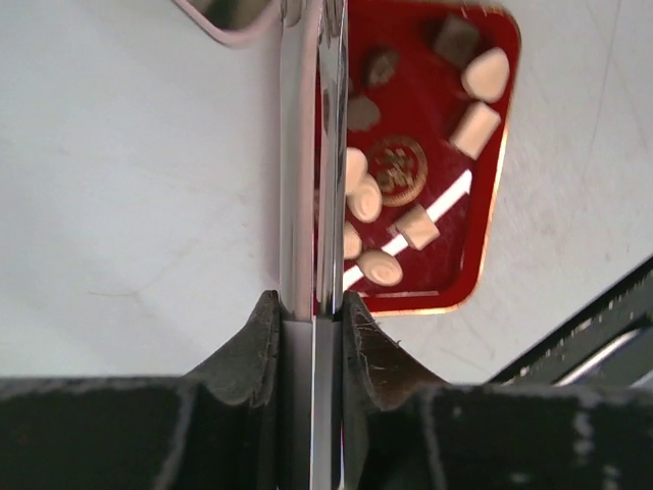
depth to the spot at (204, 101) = 30.7 cm
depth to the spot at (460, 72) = 33.1 cm
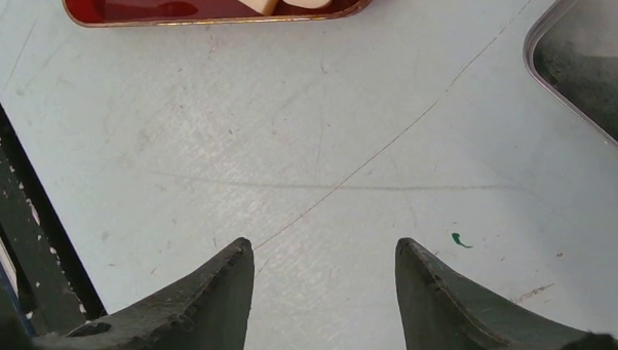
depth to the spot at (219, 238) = 30.4 cm
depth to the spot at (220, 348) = 10.2 cm
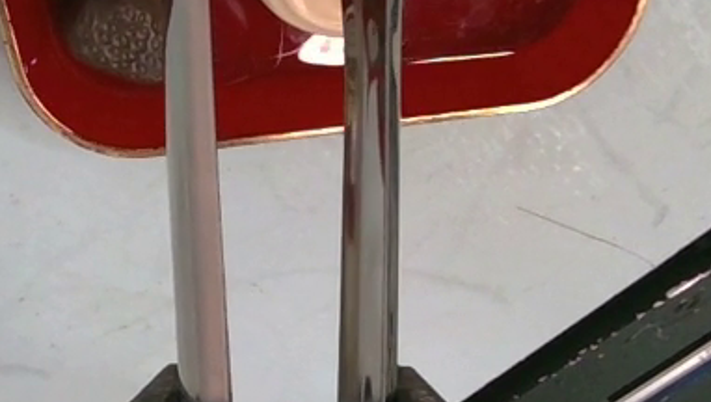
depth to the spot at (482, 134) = 27.0 cm
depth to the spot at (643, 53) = 26.7 cm
